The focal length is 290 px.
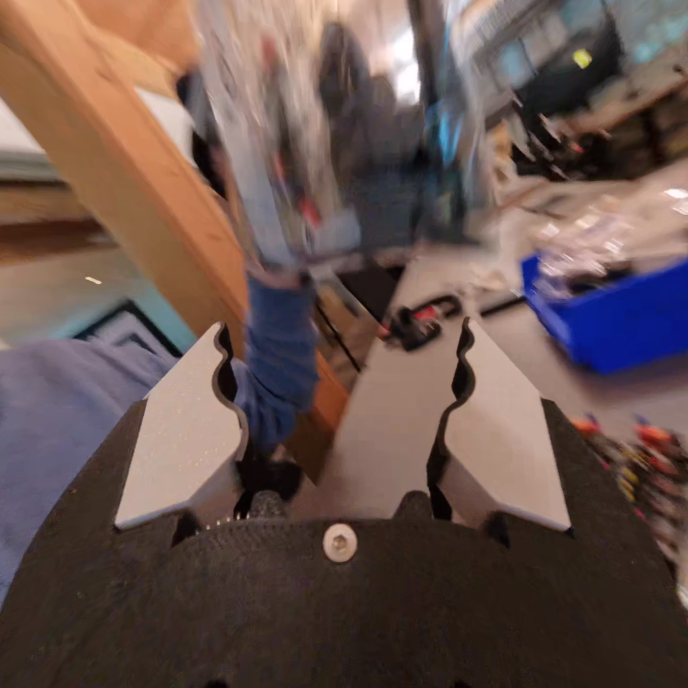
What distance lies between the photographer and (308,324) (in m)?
0.397

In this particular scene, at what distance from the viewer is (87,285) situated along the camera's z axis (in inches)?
125.48

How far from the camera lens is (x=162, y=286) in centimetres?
66.7

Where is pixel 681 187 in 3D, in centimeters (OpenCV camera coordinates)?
(37.9, -17.6, 32.4)

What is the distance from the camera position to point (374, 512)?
344 mm

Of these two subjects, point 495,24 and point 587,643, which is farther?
point 495,24

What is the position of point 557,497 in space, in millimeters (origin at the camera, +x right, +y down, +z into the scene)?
(45, 32, 61)

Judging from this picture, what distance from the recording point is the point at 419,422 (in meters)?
0.437

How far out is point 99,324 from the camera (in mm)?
724

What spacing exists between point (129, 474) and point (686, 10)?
8.491m

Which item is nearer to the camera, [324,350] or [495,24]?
[324,350]

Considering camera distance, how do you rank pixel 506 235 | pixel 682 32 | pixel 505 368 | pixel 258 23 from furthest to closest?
pixel 682 32 → pixel 506 235 → pixel 505 368 → pixel 258 23

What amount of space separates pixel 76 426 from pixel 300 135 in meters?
0.466

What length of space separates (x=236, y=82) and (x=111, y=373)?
51.9 centimetres

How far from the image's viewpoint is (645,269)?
1.039 ft

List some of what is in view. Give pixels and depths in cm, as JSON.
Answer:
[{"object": "partly built Lego model", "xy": [651, 458], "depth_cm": 21.5}, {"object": "blue sleeve", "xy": [279, 353], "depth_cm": 39.3}, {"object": "wooden board", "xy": [130, 167], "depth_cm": 55.6}]

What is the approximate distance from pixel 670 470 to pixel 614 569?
237 mm

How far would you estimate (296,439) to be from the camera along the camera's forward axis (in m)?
0.771
